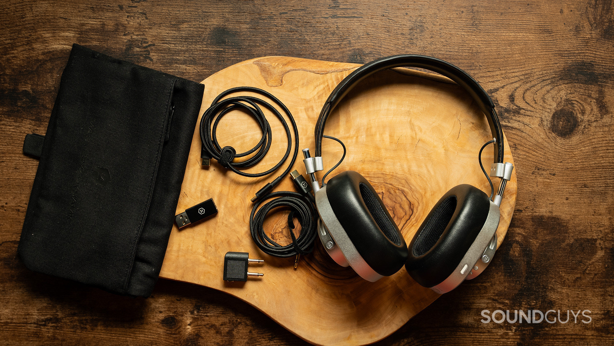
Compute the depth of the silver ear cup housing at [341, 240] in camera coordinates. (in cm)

29.9

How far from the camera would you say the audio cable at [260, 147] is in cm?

36.9

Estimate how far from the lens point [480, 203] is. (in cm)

30.6

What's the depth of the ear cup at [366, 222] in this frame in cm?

29.2

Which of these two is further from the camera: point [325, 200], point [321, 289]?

point [321, 289]

